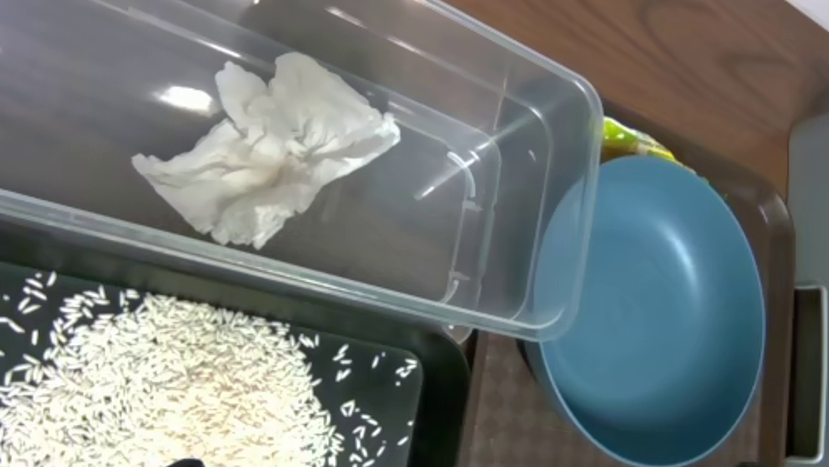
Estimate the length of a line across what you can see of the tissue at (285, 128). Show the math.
Physical size ≈ 10.1 cm
Endpoints: (191, 223), (337, 77)
Size in pixels = √((337 − 191)² + (223 − 77)²) = 206 px
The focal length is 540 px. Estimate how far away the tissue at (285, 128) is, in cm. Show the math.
Distance from the camera = focal length × physical size ÷ size in pixels = 540 × 10.1 ÷ 206 = 26.5 cm
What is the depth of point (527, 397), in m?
0.354
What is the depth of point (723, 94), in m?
0.479
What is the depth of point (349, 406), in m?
0.299
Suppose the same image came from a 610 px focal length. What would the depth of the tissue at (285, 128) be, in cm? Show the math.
Distance from the camera = focal length × physical size ÷ size in pixels = 610 × 10.1 ÷ 206 = 29.9 cm
